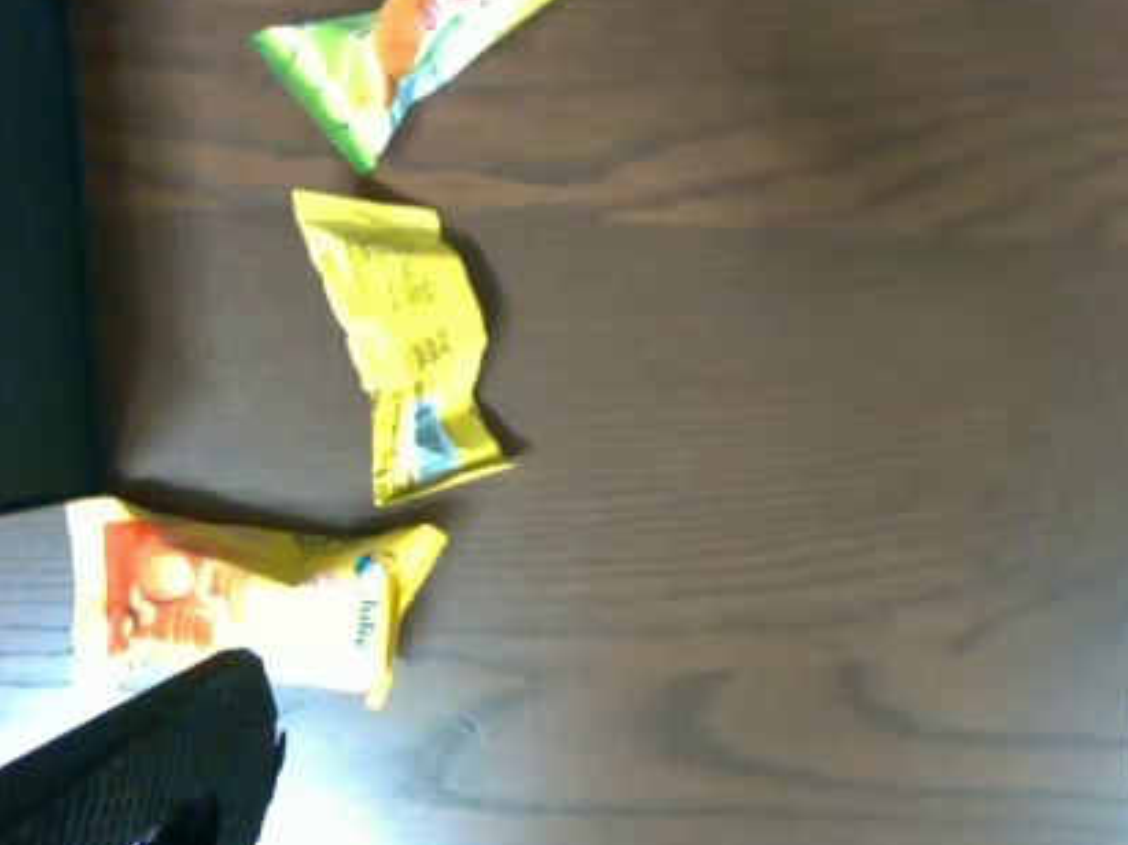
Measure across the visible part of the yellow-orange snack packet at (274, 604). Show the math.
Actual size ≈ 10.4 cm
Endpoints: (74, 589), (402, 614)
Apparent size = √((402 − 74)² + (614 − 589)²) = 329 px
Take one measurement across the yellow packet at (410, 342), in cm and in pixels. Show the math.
Actual size ≈ 10.5 cm
Endpoints: (372, 204), (449, 484)
Apparent size = √((449 − 372)² + (484 − 204)²) = 290 px
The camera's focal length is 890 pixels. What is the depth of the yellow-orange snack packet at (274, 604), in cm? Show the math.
Depth = focal length × actual size ÷ apparent size = 890 × 10.4 ÷ 329 = 28.1 cm
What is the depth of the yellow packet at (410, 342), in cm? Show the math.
Depth = focal length × actual size ÷ apparent size = 890 × 10.5 ÷ 290 = 32.2 cm
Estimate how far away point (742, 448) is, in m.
0.364
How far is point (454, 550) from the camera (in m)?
0.338
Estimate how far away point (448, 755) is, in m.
0.335
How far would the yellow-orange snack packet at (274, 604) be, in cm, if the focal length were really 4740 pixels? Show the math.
Depth = focal length × actual size ÷ apparent size = 4740 × 10.4 ÷ 329 = 149.8 cm
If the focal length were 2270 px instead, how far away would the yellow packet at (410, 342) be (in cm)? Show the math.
Depth = focal length × actual size ÷ apparent size = 2270 × 10.5 ÷ 290 = 82.2 cm
